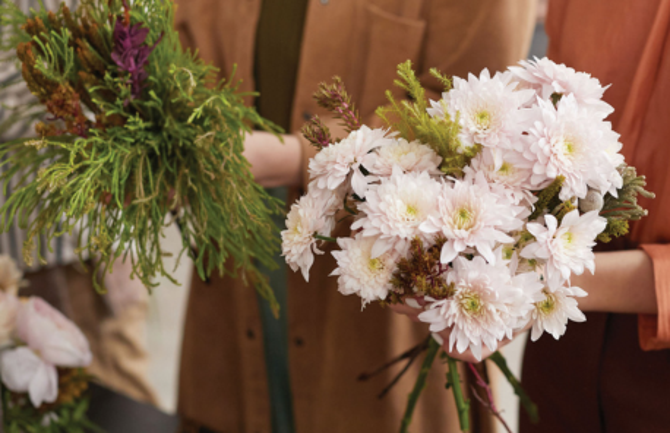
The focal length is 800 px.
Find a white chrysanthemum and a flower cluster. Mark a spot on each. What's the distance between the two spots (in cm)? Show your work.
White chrysanthemum: at (471, 218), depth ≈ 61.4 cm
Flower cluster: at (473, 208), depth ≈ 61.6 cm
Gap in the image plane ≈ 0.8 cm
Depth gap = 61.6 - 61.4 = 0.2 cm
Straight-line distance = √(gap in the image plane² + depth gap²) = √(0.8² + 0.2²) = 0.8 cm
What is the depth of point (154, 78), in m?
0.826
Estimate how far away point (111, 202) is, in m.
0.823
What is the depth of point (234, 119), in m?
0.849
